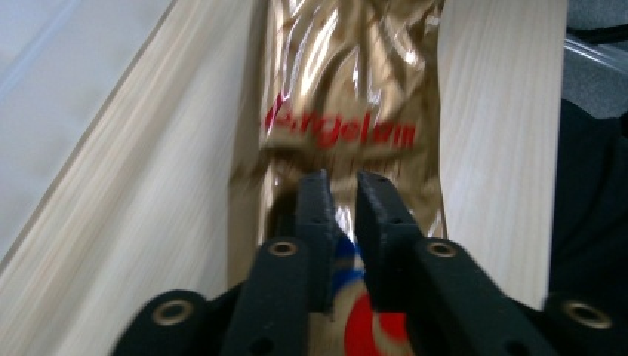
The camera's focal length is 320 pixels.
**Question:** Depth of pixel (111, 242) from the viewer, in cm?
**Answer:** 12.5 cm

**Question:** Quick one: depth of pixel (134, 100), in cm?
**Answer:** 14.5 cm

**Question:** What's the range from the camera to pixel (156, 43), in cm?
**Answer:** 15.6 cm

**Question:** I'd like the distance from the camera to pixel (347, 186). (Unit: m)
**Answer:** 0.105 m

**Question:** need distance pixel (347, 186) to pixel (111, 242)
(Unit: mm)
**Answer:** 95 mm

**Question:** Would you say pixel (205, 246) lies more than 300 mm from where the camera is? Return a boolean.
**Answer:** false

